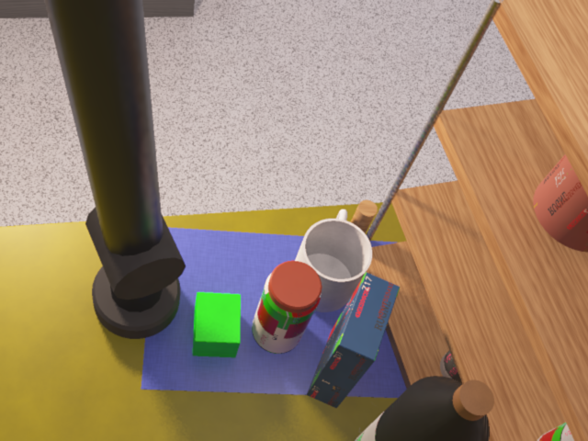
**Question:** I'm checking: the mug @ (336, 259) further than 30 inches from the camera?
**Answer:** Yes.

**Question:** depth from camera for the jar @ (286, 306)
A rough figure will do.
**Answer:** 32 inches.

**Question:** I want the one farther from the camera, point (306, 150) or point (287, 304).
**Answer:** Point (306, 150).

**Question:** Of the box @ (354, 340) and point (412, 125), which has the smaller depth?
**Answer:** The box @ (354, 340).

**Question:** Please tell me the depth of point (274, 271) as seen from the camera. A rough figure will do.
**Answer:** 32 inches.

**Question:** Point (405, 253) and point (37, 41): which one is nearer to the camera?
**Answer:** Point (405, 253).

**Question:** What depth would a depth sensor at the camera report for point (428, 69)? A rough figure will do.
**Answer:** 99 inches.

